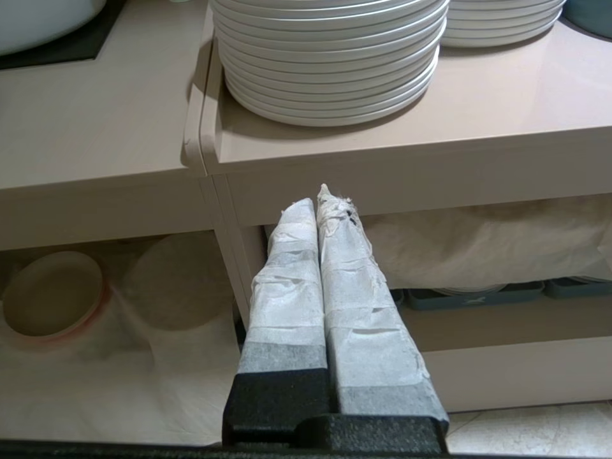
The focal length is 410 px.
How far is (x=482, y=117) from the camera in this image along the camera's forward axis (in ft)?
1.352

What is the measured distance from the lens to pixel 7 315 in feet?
2.402

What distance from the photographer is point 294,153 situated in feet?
1.271

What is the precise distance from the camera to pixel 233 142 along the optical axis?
1.317 ft

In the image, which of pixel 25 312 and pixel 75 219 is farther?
pixel 25 312

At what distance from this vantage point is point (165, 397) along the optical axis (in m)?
0.734

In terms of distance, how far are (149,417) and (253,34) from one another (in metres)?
0.700

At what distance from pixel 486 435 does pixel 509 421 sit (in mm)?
72

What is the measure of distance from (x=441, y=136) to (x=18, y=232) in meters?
0.453

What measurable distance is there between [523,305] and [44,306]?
935mm

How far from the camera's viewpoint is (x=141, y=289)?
0.783 metres

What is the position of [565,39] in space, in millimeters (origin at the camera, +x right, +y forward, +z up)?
(313, 509, 230)

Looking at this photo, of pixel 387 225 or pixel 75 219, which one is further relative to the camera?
pixel 387 225

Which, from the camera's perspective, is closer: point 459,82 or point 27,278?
point 459,82

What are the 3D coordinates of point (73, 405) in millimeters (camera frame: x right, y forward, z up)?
(-432, 724, -325)

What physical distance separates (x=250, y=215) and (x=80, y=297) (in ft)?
1.742

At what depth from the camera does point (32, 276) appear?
2.635ft

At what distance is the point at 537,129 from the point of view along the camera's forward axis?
395mm

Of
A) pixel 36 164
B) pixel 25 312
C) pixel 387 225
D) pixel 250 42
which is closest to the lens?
pixel 250 42

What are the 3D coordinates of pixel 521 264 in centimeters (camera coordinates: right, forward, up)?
(36.7, 71.8, -5.9)

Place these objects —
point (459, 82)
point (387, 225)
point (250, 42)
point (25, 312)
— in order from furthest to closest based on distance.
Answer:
1. point (25, 312)
2. point (387, 225)
3. point (459, 82)
4. point (250, 42)

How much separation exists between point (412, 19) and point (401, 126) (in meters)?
0.096

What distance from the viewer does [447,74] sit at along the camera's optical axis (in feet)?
1.547
